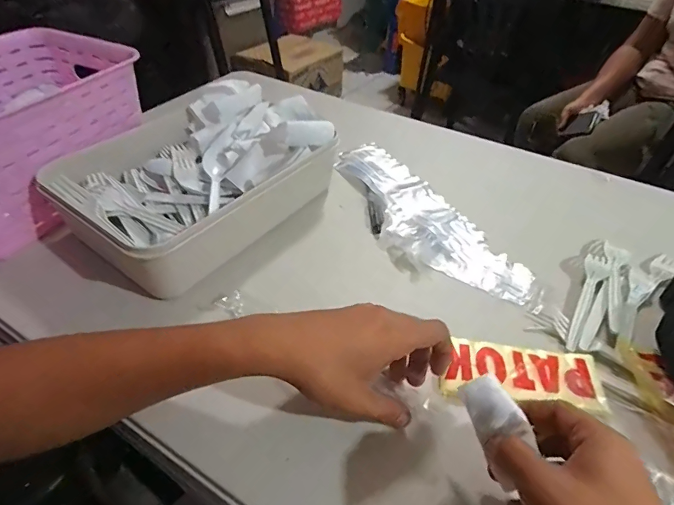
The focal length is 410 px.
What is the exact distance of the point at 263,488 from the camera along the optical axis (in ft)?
0.94

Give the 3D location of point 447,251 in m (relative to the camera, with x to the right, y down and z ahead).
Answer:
(0.123, -0.001, 0.452)

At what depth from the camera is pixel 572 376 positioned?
34.0cm

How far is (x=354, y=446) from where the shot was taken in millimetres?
302

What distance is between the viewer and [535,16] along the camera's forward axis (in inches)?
58.60

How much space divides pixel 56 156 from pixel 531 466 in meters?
0.49

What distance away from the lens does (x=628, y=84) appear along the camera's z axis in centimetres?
111.1

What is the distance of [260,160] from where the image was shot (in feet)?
1.55

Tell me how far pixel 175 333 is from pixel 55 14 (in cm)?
68.2

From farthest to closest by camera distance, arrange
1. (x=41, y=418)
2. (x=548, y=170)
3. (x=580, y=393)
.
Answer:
1. (x=548, y=170)
2. (x=580, y=393)
3. (x=41, y=418)

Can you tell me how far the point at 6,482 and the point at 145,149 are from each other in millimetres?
463

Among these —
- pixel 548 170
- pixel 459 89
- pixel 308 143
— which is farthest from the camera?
pixel 459 89

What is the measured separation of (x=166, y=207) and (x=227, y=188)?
69mm

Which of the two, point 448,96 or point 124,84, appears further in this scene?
point 448,96

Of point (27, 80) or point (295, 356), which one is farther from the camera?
point (27, 80)

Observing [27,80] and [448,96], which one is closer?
[27,80]

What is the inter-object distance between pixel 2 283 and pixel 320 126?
361 millimetres

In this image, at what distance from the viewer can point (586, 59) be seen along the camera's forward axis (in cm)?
162.7

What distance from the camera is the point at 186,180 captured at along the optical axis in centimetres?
45.3

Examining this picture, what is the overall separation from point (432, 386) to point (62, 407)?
0.27m

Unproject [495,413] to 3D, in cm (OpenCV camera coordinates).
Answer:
(10.1, 10.3, 26.0)

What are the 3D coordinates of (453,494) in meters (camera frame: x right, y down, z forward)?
(0.080, 0.167, 0.281)

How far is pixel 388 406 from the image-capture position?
0.938 ft
